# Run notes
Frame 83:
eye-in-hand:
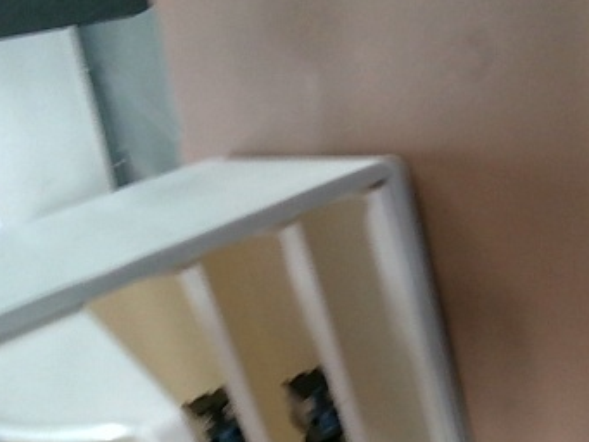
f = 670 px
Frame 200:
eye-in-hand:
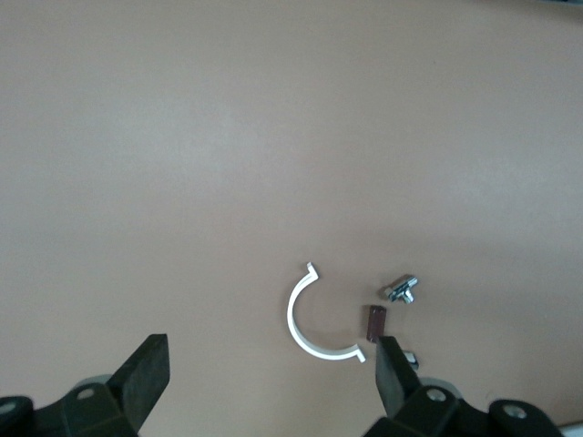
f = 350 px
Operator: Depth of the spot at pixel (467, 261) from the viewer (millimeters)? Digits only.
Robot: 622
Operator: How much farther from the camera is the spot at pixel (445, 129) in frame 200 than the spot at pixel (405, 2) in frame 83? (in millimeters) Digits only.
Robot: 193
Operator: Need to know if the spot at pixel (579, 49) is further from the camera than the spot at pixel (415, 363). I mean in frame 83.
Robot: No.
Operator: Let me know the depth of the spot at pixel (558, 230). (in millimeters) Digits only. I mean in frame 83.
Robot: 346
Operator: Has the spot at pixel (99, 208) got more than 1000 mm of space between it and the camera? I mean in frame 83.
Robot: No.
